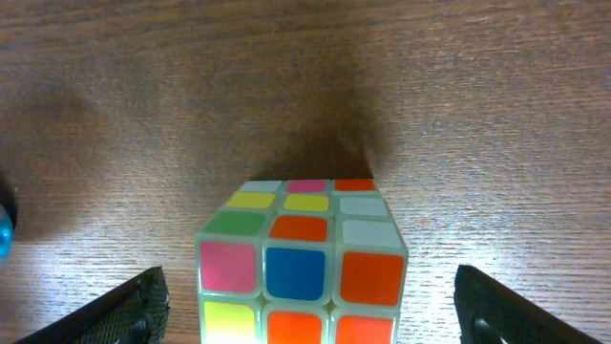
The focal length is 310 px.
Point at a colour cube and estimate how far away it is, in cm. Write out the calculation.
Position in the image: (302, 249)
Endpoints: (197, 261), (407, 261)
Size in pixels = 407 - 197 = 210 px
True size ~ 5.4 cm
Depth = focal length * true size / size in pixels = 310 * 5.4 / 210 = 8.0 cm
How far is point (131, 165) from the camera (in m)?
0.140
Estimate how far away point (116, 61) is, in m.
0.129
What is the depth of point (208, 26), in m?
0.121
